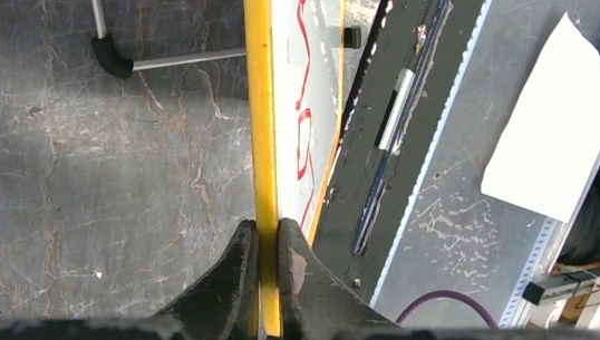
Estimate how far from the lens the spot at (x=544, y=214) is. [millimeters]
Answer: 695
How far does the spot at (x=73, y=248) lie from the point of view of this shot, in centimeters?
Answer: 27.1
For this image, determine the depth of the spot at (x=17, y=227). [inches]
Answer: 9.7
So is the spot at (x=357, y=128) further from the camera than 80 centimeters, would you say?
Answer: no
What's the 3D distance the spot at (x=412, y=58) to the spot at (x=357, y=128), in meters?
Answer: 0.076
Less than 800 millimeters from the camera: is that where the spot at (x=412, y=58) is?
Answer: yes
